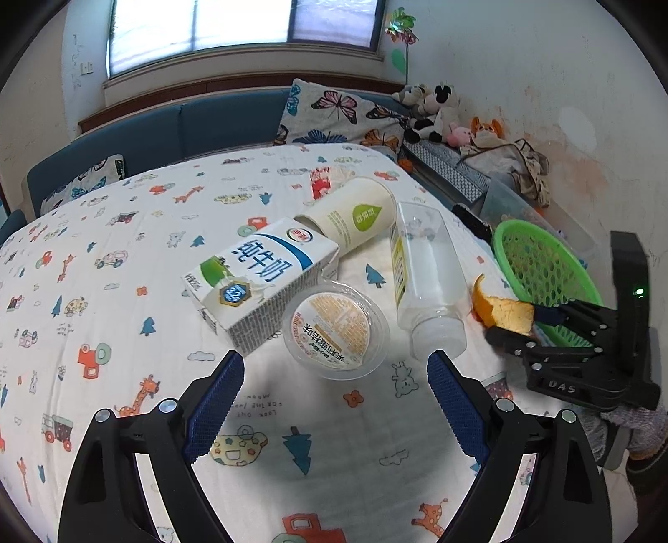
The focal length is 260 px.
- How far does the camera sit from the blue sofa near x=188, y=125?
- That's 33.2 inches.
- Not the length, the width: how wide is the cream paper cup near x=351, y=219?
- About 2.2 inches, judging by the image.
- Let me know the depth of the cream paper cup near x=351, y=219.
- Roughly 8.3 inches from the viewpoint.
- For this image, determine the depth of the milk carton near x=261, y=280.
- Approximately 6.5 inches.
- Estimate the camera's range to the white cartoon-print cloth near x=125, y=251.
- 8.9 inches, roughly.
